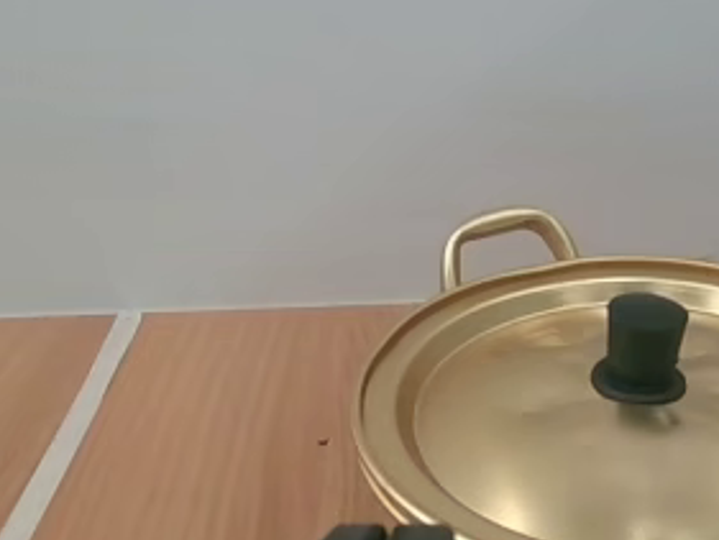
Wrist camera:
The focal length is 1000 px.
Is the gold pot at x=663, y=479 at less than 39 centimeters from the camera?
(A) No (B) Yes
(B) Yes
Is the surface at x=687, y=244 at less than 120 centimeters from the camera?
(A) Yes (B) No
(A) Yes
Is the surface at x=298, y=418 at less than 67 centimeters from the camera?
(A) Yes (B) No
(A) Yes
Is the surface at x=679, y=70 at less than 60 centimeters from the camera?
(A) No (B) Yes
(B) Yes
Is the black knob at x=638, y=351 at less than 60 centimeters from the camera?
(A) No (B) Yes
(B) Yes
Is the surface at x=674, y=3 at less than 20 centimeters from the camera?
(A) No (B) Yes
(A) No
